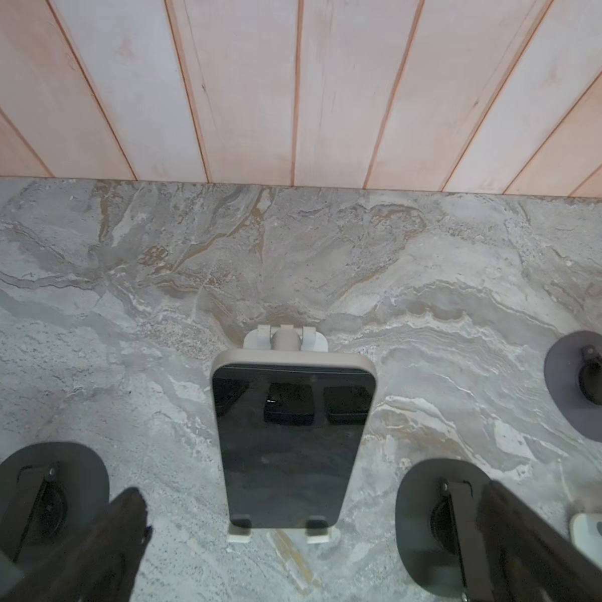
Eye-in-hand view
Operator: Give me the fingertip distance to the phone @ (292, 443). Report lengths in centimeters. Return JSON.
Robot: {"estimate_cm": 7.0}
